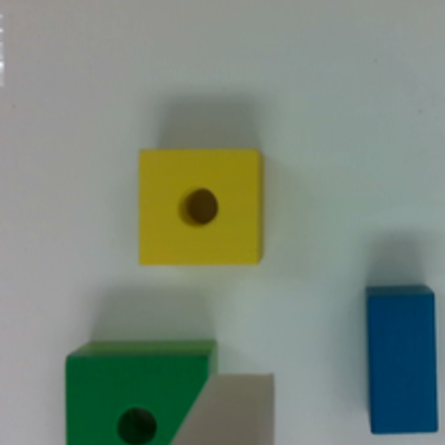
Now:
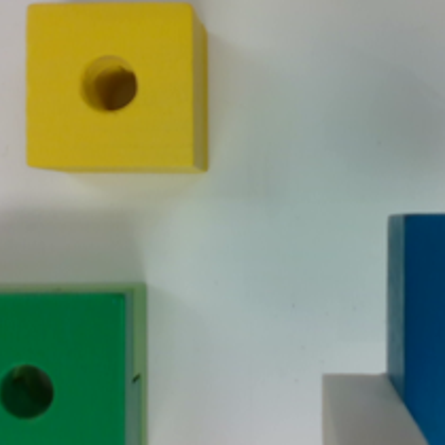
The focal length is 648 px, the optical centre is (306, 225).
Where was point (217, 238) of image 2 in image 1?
[270, 307]
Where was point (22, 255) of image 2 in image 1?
[125, 320]
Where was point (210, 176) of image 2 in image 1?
[266, 263]
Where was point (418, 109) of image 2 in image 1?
[422, 211]
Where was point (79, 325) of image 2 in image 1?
[176, 379]
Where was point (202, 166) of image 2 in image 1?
[260, 256]
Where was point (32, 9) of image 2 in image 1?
[143, 153]
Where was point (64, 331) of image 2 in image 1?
[165, 383]
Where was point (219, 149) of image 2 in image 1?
[272, 241]
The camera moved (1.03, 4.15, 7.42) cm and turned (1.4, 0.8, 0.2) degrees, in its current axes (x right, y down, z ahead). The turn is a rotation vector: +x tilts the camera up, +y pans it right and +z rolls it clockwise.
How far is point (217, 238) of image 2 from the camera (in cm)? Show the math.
Match in image 1: (270, 307)
Lens distortion: small
Corrected for the turn = (270, 307) rotated by (-1.4, -0.8, -0.2) degrees = (261, 323)
Disparity in y = 323 − 238 = 85 px
Pixels from centre = 323 − 225 = 98 px
Depth = (focal length × move down − pixels from centre × move ahead) / disparity = (648 × 4.15 − 98 × 7.42) / 85 = (2689.2 − 727.16) / 85 = 1962.04 / 85 = 23.1 cm
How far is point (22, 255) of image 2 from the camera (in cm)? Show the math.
Match in image 1: (125, 320)
Lens distortion: small
Corrected for the turn = (125, 320) rotated by (-1.4, -0.8, -0.2) degrees = (115, 337)
Disparity in x = 115 − 22 = 93 px
Pixels from centre = 115 − 306 = -191 px
Depth = (focal length × move right − pixels from centre × move ahead) / disparity = (648 × 1.03 − (-191) × 7.42) / 93 = (667.44 − (-1417.22)) / 93 = 2084.66 / 93 = 22.4 cm
